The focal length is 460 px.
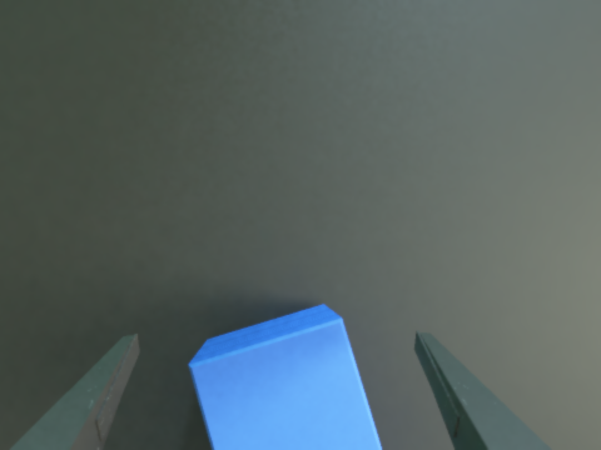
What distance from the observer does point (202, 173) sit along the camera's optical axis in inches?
9.24

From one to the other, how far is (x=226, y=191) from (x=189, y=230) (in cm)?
2.7

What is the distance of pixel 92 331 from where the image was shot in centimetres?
22.5

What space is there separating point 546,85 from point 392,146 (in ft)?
0.294

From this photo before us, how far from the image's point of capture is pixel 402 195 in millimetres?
241

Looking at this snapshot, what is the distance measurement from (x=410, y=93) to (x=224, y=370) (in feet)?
0.554

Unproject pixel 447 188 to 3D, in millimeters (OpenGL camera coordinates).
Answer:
(76, 19, -244)

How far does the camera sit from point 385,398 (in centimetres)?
23.3

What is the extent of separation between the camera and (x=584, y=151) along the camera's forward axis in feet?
0.821

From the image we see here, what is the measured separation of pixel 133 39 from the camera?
23.8cm

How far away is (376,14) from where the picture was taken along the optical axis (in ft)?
0.814

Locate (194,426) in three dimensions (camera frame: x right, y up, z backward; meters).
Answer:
(-0.052, -0.100, -0.225)

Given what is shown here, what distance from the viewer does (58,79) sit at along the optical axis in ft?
0.764

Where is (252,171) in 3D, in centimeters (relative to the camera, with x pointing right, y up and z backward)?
(-2.5, 2.8, -23.7)

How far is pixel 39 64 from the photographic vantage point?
9.17 inches

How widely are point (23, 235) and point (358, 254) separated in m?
0.171
